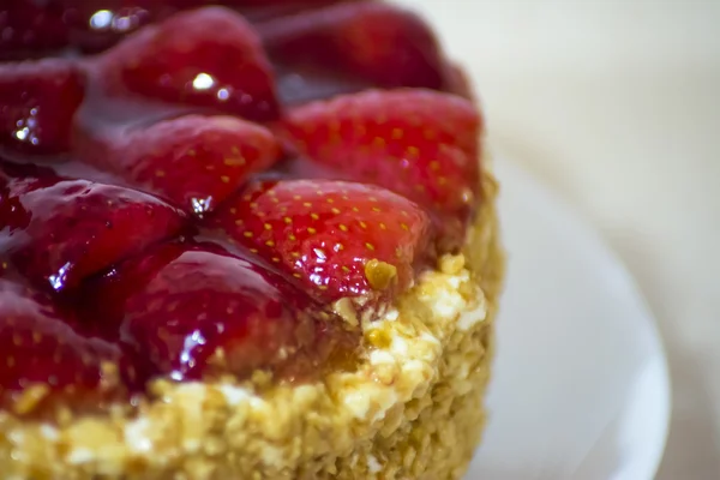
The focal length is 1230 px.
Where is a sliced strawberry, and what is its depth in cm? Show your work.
Position in the image: (214, 316)
Edge pixels: (89, 287), (355, 345)
Size in pixels = √((355 − 89)² + (345 − 287)²) = 272 px
Real size ≈ 3.2 cm
Distance from the camera = focal length × real size / size in pixels = 1230 × 3.2 / 272 = 14.5 cm
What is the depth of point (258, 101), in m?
0.184
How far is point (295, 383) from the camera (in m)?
0.147
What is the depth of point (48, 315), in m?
0.140
